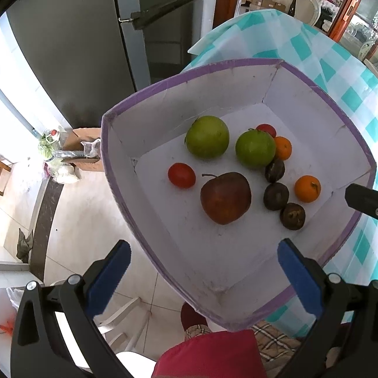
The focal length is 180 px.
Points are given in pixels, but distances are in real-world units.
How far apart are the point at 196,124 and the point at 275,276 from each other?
0.213m

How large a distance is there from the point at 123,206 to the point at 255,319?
14.0cm

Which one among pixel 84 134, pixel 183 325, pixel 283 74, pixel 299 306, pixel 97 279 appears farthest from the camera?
pixel 84 134

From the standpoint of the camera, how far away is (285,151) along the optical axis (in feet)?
0.817

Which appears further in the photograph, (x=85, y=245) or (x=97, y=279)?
(x=85, y=245)

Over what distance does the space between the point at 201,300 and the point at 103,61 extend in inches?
26.74

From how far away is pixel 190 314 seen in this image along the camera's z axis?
28.95 inches

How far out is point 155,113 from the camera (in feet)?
0.705

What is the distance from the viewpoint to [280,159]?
244 millimetres

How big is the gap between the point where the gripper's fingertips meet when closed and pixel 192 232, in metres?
0.111

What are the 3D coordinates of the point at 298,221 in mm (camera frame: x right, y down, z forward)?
(157, 47, 220)

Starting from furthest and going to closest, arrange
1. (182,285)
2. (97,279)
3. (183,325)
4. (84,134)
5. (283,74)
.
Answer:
1. (84,134)
2. (183,325)
3. (283,74)
4. (182,285)
5. (97,279)

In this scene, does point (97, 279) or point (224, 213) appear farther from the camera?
point (224, 213)

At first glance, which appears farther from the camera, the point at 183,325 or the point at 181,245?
the point at 183,325

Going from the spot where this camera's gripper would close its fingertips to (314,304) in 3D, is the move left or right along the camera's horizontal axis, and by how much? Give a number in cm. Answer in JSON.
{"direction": "right", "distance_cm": 4.4}

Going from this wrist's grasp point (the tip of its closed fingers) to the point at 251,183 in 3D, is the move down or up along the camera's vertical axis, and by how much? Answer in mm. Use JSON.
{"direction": "up", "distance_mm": 46}

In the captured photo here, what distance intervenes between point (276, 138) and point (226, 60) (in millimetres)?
146

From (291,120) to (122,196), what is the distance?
0.319m

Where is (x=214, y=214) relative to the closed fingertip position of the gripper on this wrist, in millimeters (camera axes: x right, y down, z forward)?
(18, -8, 76)

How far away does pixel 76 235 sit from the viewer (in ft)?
2.975

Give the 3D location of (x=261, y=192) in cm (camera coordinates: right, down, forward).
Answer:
(10.9, 0.5, 25.6)

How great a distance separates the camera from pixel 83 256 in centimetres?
86.7

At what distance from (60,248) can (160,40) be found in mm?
1212

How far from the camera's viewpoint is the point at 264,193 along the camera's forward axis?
242 millimetres

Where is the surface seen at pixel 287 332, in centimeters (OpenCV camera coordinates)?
(15.0, 23.1, 18.4)

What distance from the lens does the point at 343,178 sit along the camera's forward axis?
22.6cm

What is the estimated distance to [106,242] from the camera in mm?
899
